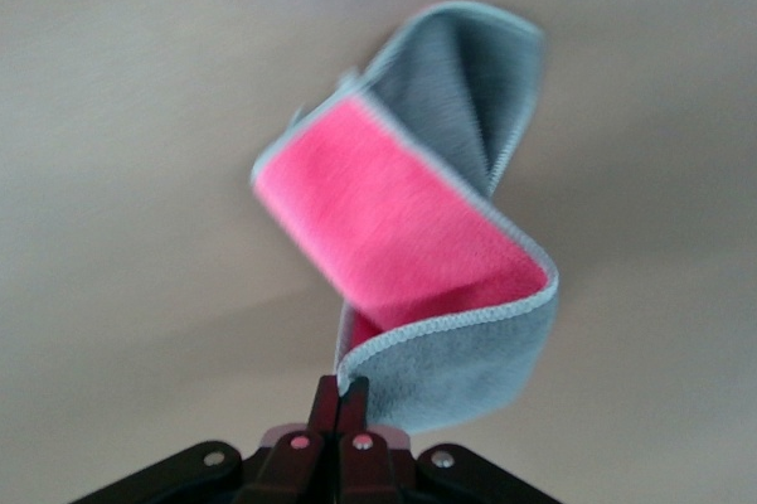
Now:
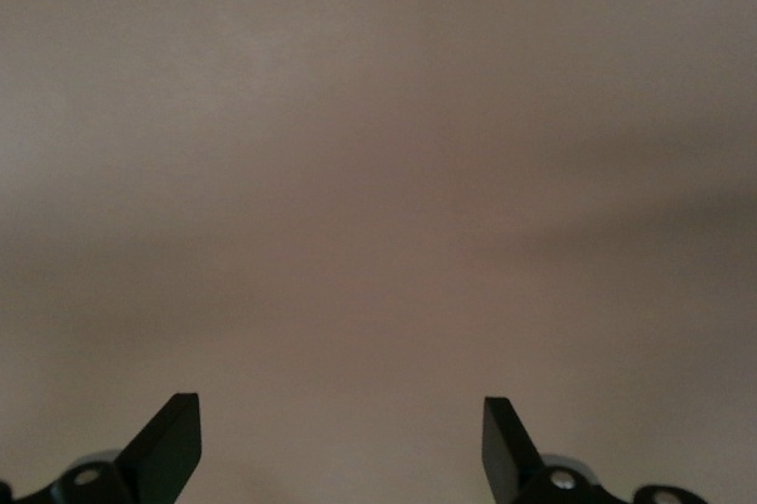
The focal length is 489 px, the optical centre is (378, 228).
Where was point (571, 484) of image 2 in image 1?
on the gripper
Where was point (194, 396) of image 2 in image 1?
on the gripper
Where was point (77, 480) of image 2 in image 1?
on the gripper
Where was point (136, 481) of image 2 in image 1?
on the gripper
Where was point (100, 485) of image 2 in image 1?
on the gripper
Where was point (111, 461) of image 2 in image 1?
on the gripper
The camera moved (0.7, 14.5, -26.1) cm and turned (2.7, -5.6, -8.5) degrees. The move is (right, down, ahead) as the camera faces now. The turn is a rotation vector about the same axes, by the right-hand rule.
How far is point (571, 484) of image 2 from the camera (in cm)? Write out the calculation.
Same point in image 1: it moves with the camera, so can't triangulate
Depth ≈ 10.1 cm
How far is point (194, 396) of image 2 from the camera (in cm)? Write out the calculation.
Same point in image 1: it moves with the camera, so can't triangulate
Depth ≈ 14.9 cm
